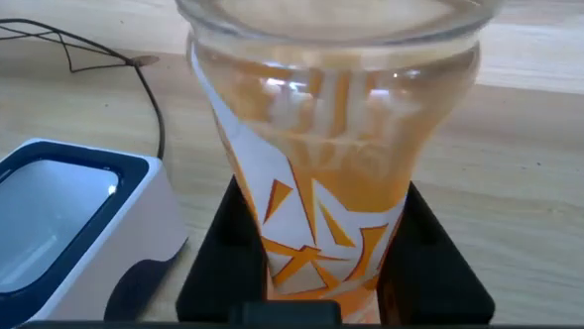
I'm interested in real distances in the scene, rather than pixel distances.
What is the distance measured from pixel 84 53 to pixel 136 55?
8.6cm

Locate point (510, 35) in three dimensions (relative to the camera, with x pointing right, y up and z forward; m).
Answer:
(0.240, 0.143, 0.354)

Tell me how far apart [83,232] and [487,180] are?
0.276 metres

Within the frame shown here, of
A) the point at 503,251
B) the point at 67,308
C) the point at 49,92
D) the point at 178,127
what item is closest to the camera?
the point at 67,308

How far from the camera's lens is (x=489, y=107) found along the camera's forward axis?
0.346m

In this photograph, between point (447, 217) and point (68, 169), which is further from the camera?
point (447, 217)

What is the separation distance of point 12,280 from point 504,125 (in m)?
0.383

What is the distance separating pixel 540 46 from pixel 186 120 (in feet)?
1.294

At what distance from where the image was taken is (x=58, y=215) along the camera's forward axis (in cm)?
15.4

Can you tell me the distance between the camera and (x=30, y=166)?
0.582ft

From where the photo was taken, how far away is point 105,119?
1.149 ft

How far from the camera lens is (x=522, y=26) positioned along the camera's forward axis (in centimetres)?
34.5

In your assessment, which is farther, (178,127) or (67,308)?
(178,127)

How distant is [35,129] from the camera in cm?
33.8

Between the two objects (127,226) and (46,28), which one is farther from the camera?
(46,28)

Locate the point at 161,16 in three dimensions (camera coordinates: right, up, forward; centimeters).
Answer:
(-19.6, 22.1, 47.6)

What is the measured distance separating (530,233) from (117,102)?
420 millimetres

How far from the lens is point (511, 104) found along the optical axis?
0.348 metres

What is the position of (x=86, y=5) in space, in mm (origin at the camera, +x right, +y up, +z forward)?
(-324, 251, 501)

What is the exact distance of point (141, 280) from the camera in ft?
0.556

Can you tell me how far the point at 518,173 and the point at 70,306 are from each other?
0.310m

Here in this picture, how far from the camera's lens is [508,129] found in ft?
1.026

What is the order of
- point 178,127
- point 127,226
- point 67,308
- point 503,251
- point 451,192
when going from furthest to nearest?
1. point 178,127
2. point 451,192
3. point 503,251
4. point 127,226
5. point 67,308
